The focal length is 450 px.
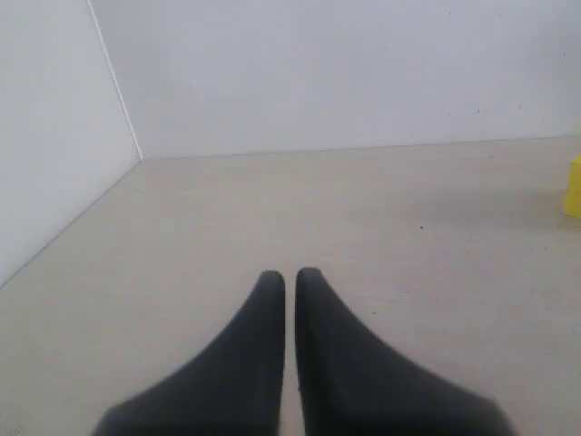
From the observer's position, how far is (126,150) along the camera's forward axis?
0.754 meters

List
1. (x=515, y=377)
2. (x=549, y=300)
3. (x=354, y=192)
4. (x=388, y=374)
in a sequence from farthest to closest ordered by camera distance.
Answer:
(x=354, y=192)
(x=549, y=300)
(x=515, y=377)
(x=388, y=374)

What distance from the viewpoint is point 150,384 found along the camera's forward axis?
350 millimetres

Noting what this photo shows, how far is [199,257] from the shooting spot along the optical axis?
49.6cm

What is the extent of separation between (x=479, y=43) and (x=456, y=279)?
13.57 inches

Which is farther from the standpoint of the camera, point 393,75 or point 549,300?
point 393,75

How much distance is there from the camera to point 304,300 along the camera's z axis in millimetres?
97

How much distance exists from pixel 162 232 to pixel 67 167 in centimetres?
18.4

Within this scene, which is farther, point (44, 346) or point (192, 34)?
point (192, 34)

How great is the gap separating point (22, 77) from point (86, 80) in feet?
0.398

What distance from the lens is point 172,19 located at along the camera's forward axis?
65.4 cm

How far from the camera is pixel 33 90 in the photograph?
0.554 metres

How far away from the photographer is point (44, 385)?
1.186ft

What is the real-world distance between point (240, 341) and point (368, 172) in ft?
1.867

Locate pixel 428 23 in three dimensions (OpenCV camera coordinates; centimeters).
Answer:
(18.2, -22.9, 59.1)

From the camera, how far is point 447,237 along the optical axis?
0.471 m

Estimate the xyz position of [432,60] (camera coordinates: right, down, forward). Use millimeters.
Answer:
(196, -187, 614)

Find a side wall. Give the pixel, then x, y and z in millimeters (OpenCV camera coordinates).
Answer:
[54, 136], at (-308, -80, 595)
